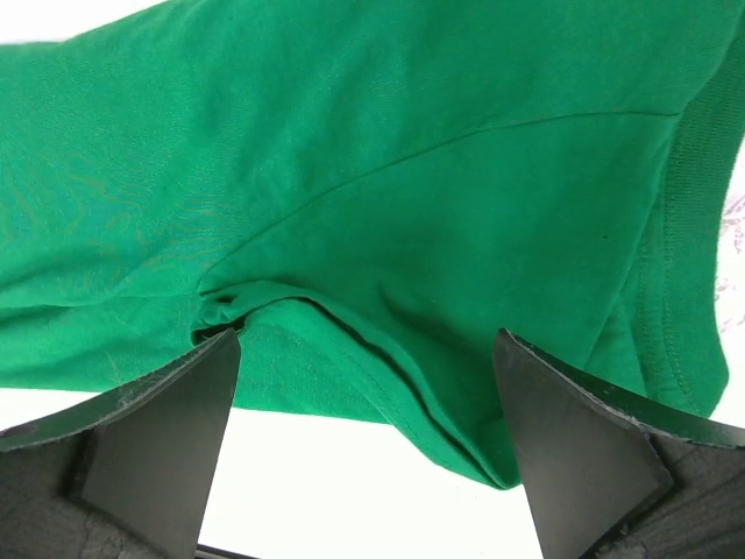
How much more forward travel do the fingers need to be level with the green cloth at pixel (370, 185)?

about 54 millimetres

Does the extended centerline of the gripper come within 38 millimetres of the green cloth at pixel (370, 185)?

yes

